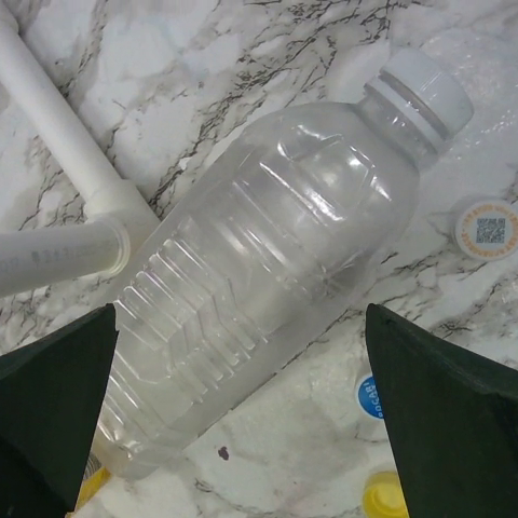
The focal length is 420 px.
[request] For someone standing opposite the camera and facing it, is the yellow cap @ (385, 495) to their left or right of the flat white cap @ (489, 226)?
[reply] right
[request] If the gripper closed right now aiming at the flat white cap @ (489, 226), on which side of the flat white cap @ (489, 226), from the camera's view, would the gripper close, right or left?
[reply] left
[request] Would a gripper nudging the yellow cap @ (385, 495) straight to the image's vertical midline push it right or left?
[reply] left
